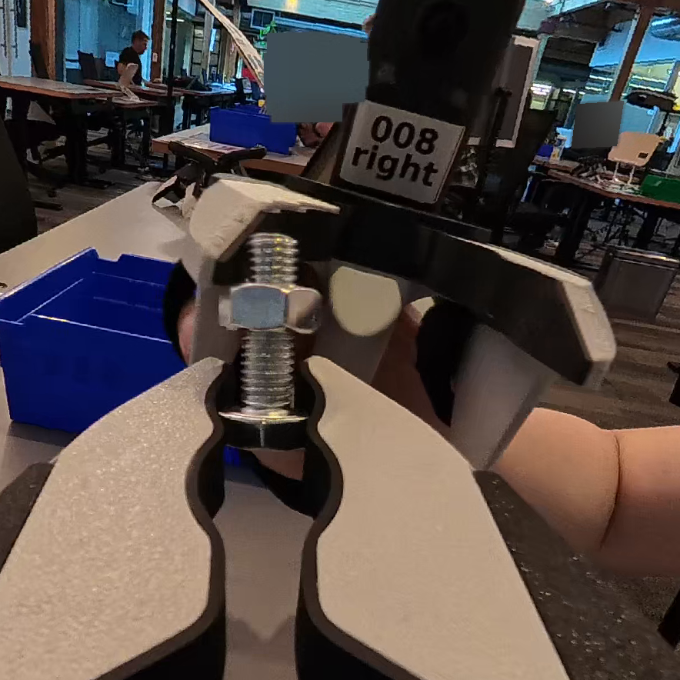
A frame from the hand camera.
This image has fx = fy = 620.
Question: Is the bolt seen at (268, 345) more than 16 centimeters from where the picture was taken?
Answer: Nope.

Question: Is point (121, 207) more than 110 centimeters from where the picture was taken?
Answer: Yep.

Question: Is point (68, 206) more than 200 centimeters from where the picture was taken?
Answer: Yep.

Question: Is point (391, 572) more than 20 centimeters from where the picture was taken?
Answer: Nope.

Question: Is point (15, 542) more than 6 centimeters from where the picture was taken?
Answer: Yep.

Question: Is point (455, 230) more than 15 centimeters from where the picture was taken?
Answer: Yep.

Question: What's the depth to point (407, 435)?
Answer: 10.5 centimeters.

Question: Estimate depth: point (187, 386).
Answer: 11.2 centimeters.

